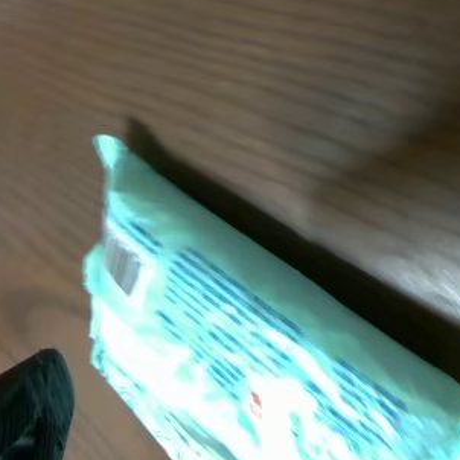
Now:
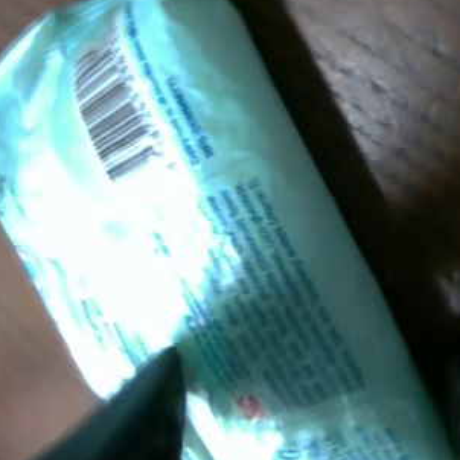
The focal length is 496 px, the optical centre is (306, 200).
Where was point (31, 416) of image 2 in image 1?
out of view
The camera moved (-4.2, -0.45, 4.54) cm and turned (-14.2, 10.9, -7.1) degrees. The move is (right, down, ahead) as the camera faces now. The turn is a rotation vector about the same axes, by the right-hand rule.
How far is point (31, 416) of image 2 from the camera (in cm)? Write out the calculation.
Same point in image 1: out of view, so can't triangulate
Depth by eye ≈ 19.3 cm
